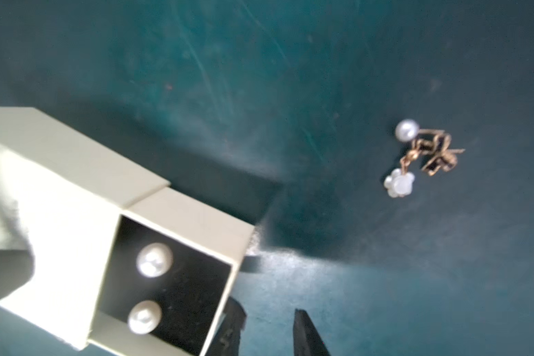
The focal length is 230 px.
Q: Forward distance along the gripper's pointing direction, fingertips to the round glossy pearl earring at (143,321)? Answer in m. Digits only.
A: 0.010
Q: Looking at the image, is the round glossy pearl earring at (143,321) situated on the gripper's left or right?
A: left
